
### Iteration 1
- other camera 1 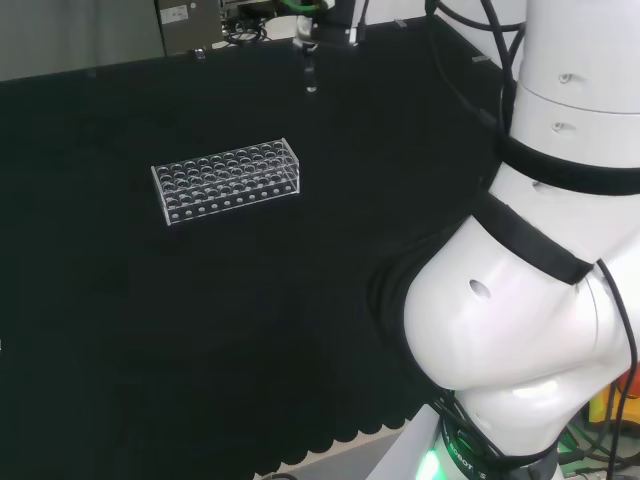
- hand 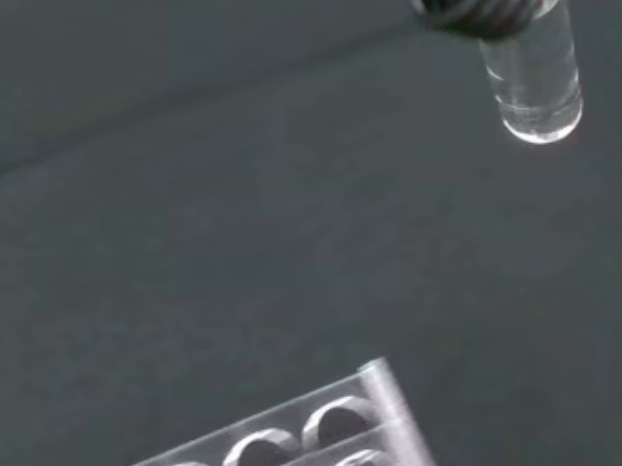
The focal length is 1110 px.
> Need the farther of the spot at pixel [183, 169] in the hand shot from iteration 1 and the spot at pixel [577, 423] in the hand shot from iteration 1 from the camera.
The spot at pixel [183, 169] in the hand shot from iteration 1
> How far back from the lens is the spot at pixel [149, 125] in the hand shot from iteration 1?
Roughly 48.6 cm

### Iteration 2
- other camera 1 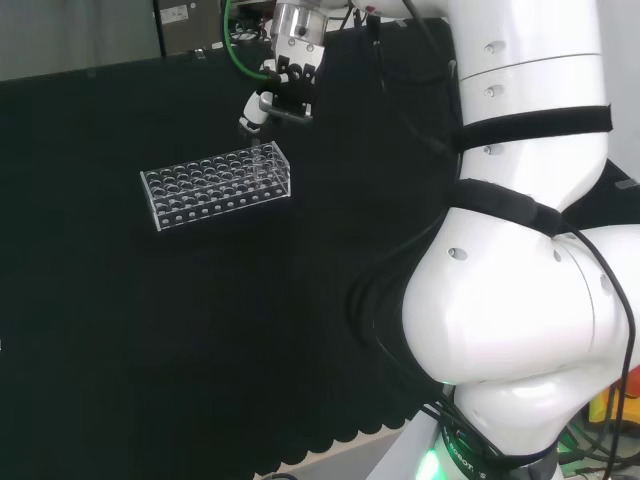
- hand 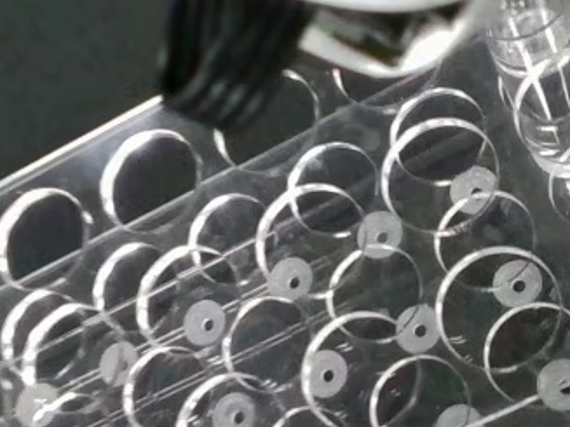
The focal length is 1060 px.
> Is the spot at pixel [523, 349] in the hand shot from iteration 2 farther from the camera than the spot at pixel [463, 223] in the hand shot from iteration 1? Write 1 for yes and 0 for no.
0
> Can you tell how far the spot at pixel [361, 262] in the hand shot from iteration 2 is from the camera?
Roughly 24.3 cm
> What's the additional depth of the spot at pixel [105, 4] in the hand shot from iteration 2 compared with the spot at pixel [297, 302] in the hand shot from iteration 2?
Roughly 5.6 cm
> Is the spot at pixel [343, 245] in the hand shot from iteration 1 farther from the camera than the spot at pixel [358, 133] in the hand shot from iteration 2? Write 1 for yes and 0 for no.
1
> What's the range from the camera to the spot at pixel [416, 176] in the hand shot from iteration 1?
Roughly 44.4 cm
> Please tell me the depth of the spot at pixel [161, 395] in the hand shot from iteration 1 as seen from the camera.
Roughly 40.6 cm
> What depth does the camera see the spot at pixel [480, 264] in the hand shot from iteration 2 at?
Roughly 23.3 cm
